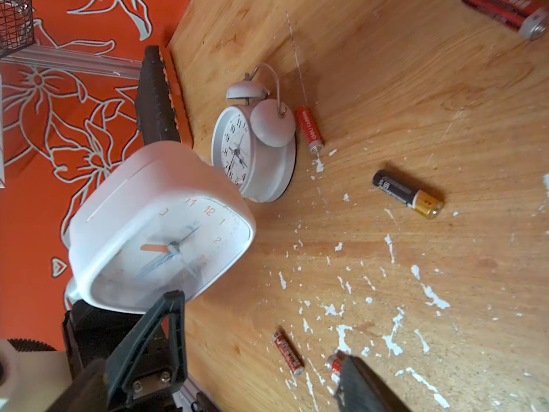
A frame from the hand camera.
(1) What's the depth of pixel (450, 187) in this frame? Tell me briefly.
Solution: The distance from the camera to pixel (450, 187) is 22.6 cm.
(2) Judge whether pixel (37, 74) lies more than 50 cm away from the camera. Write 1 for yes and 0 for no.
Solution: 1
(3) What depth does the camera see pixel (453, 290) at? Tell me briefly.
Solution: The distance between the lens and pixel (453, 290) is 22.8 cm.
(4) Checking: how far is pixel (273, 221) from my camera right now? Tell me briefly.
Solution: Along the camera's viewing axis, pixel (273, 221) is 39.0 cm out.
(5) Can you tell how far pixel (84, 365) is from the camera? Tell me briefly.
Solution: The estimated depth of pixel (84, 365) from the camera is 18.8 cm.
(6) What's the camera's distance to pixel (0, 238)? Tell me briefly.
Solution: Seen from the camera, pixel (0, 238) lies at a depth of 60.0 cm.
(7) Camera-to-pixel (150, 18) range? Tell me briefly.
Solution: Measured from the camera, pixel (150, 18) is 64.5 cm away.
